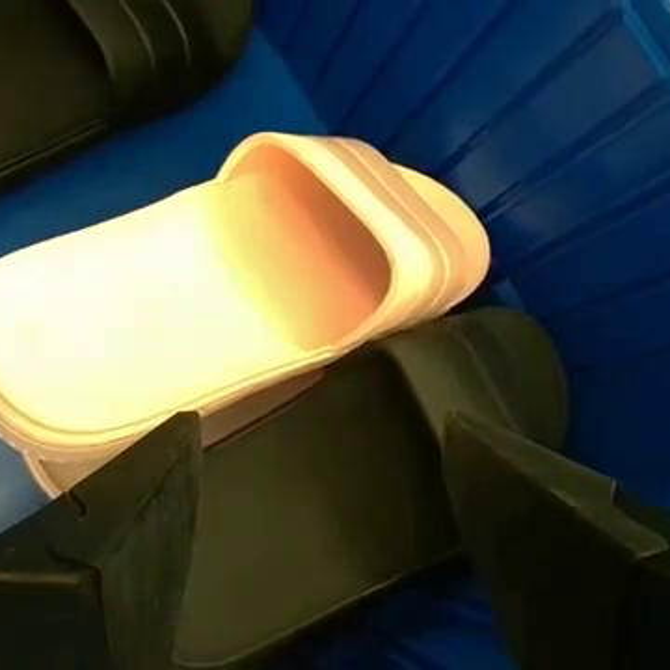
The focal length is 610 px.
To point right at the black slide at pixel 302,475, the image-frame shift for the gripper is down.
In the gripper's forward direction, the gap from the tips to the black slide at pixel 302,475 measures 11.3 cm.
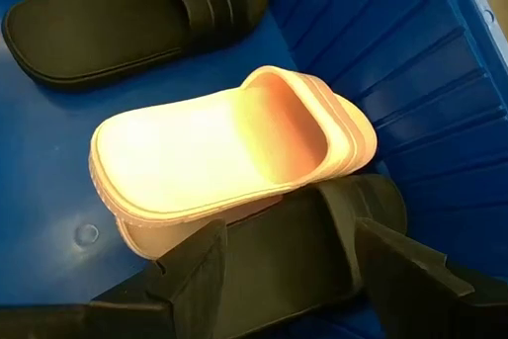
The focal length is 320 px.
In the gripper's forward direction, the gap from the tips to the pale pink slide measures 12.5 cm.
